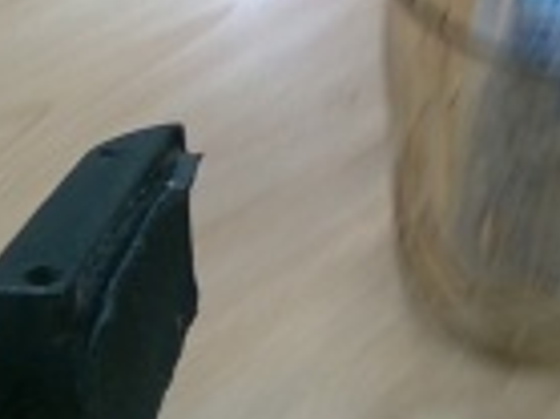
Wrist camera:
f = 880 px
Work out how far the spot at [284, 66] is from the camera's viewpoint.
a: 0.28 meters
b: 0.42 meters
a: 0.28 meters
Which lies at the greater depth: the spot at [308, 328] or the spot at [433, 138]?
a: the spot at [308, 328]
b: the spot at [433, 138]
a: the spot at [308, 328]
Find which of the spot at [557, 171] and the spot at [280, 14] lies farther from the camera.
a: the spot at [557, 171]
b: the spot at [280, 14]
b: the spot at [280, 14]
